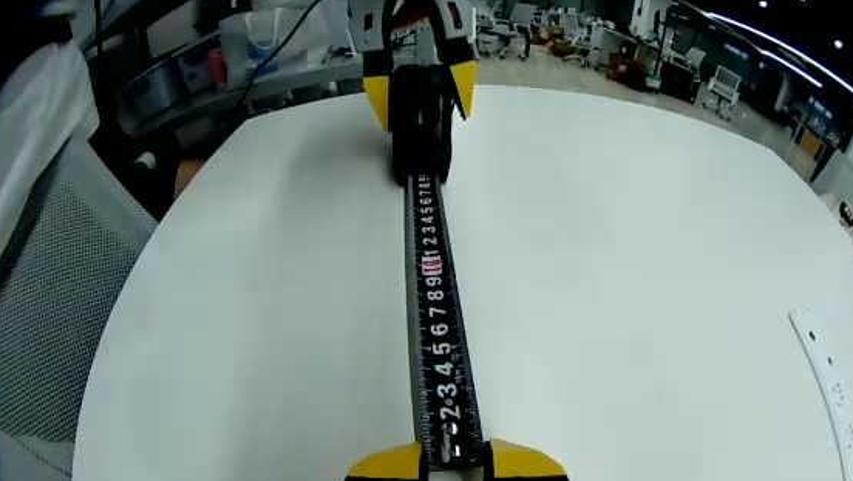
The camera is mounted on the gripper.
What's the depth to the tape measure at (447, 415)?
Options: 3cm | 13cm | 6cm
13cm
